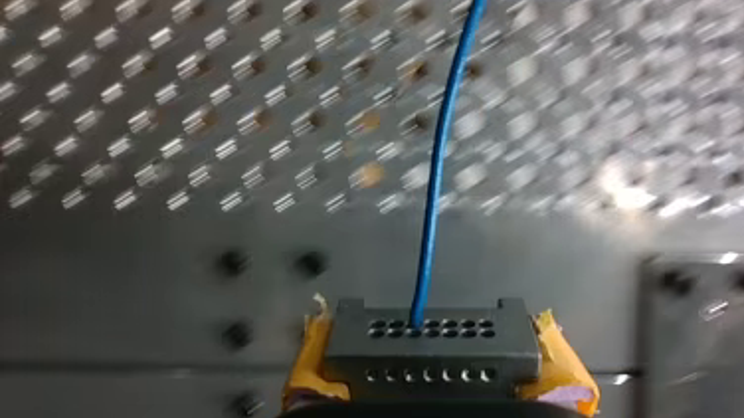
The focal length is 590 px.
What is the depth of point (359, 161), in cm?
22.4
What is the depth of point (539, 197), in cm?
22.7
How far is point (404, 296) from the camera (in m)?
0.233
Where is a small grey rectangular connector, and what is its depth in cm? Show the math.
Pixel: (462, 359)
Edges: (327, 349), (537, 349)
Apparent span = 537 - 327 = 210 px
Real span ≈ 4.1 cm
Depth = focal length · real span / apparent span = 590 · 4.1 / 210 = 11.5 cm
